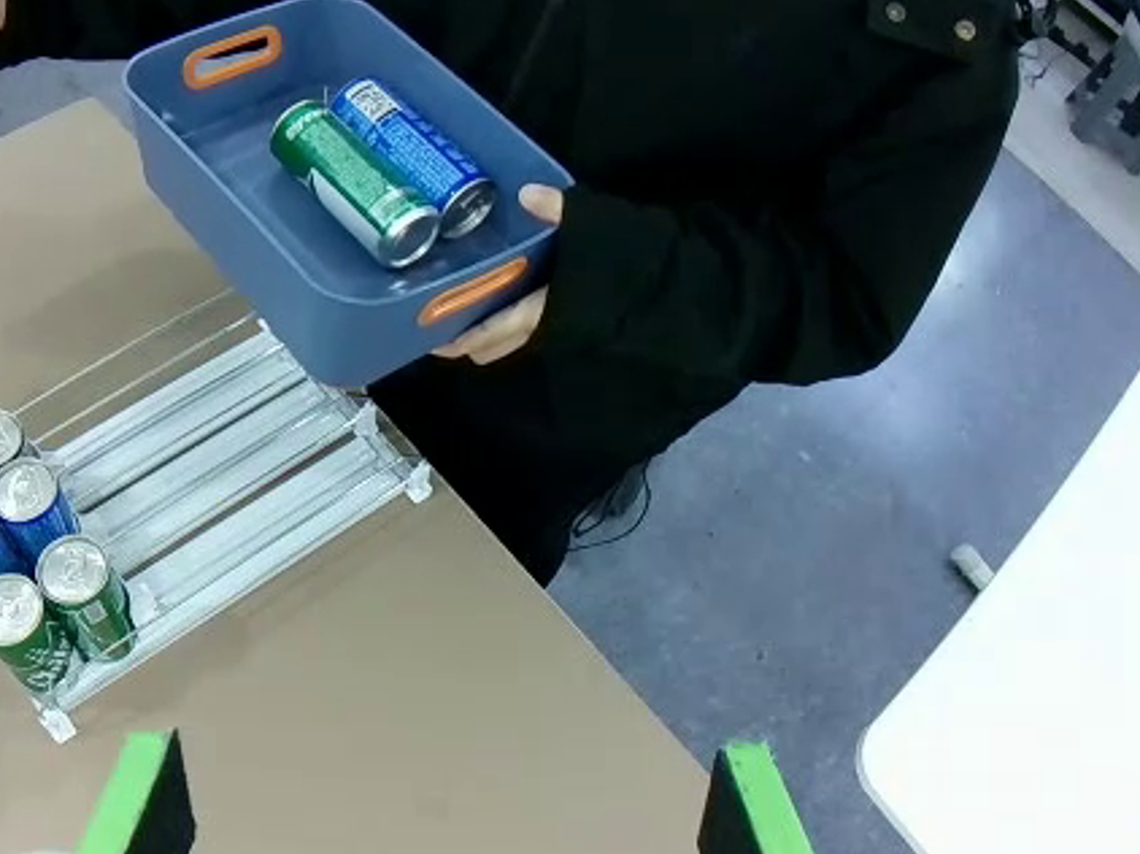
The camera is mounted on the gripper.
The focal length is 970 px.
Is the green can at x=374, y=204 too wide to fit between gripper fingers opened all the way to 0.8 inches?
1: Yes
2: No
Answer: 1
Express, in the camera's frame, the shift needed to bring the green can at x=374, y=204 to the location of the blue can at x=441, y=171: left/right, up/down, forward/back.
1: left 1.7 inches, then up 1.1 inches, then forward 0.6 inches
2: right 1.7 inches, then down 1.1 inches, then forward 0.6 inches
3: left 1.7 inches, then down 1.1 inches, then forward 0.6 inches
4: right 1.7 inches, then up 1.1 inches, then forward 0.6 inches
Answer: 4
